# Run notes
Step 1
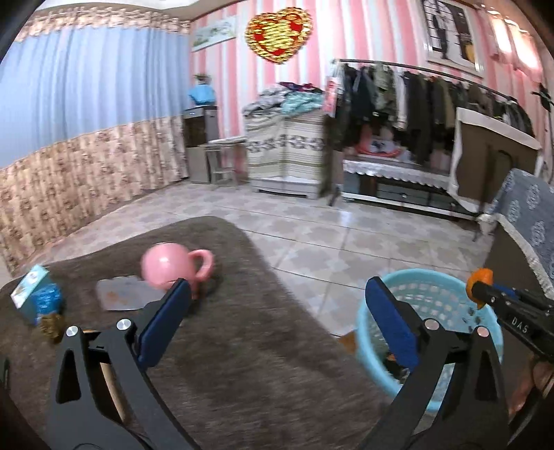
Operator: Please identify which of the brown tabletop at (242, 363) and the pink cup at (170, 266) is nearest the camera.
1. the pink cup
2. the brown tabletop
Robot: 2.
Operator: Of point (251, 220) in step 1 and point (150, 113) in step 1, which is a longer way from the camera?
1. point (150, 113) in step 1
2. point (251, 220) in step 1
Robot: 1.
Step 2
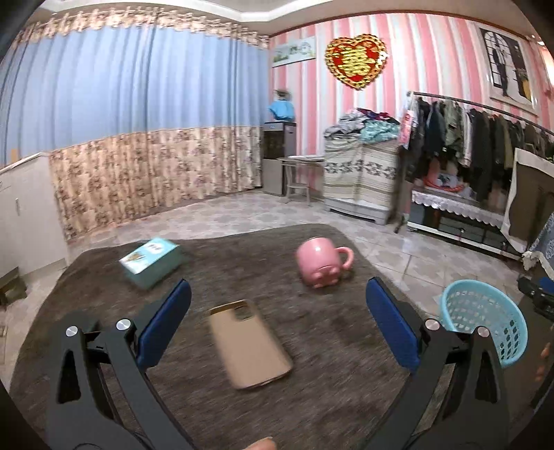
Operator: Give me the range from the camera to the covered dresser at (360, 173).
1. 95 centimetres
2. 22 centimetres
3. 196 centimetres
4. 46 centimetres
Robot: 3.
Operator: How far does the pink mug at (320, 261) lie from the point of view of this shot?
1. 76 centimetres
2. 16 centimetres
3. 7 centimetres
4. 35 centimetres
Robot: 4.
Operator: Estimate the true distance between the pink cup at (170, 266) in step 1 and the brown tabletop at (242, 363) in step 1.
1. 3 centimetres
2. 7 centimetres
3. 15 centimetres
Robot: 3.
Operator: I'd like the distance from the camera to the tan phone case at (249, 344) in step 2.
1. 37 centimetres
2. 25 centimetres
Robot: 2.
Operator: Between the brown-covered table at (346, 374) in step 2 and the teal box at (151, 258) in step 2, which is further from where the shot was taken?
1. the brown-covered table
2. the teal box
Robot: 2.
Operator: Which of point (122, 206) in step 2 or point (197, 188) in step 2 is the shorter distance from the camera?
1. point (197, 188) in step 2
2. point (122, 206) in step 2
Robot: 2.
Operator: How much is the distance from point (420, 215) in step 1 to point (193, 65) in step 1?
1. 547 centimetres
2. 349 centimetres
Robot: 2.
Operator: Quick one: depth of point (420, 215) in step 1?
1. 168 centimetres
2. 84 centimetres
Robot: 1.
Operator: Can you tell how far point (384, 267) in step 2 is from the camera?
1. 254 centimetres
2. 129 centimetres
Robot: 2.
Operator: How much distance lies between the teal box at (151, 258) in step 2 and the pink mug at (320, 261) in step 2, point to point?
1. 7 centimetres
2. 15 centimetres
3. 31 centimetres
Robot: 3.
